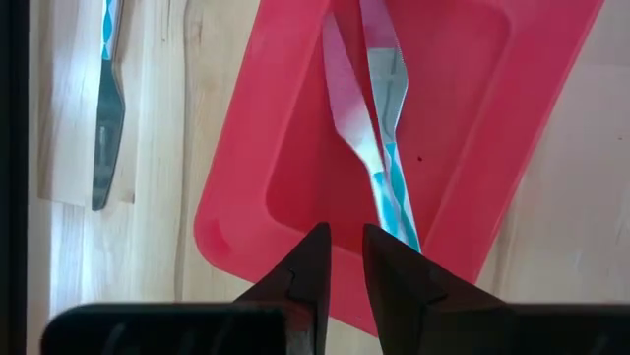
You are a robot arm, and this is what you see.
Query: Are both of these false from the camera's view: 'the striped handle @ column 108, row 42 is left of the gripper' and 'the gripper is right of the striped handle'?
Result: no
Query: For a loop over y counting down from height-1 in top-left-origin pixel coordinates, which is reached first, the striped handle or the silver blade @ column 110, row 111?
Result: the silver blade
